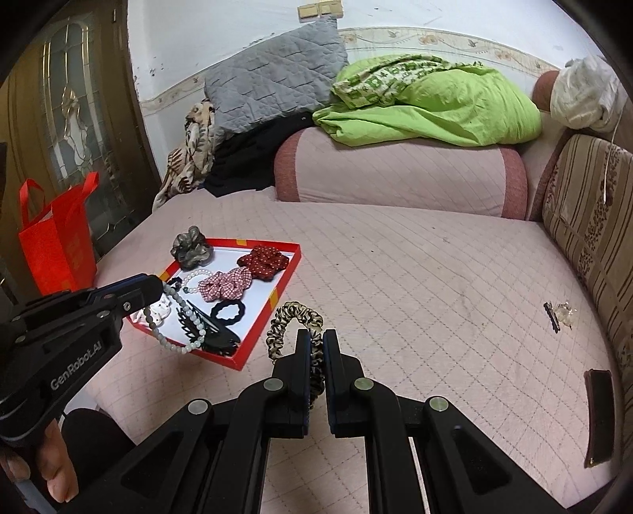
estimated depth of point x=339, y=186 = 66.3 cm
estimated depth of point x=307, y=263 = 46.4 cm
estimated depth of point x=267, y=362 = 30.3 cm
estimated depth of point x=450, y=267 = 39.9 cm
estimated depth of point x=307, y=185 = 69.3 cm
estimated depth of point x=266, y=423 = 6.6 cm
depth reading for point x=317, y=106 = 67.7 cm
